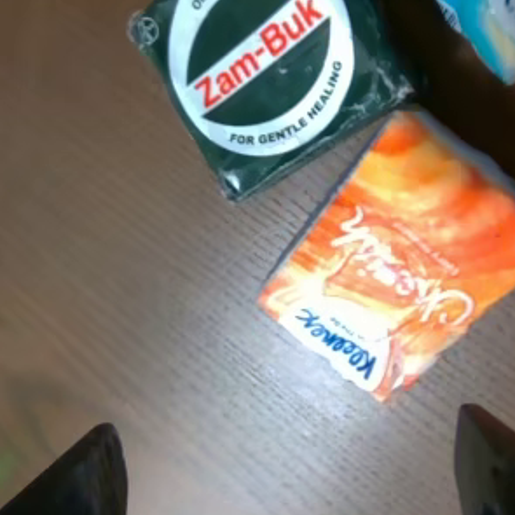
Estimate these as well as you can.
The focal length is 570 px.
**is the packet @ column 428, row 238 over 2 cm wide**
yes

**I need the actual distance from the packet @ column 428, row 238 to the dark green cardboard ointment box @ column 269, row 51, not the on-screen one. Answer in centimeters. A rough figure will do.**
6

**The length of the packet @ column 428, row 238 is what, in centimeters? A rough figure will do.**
7

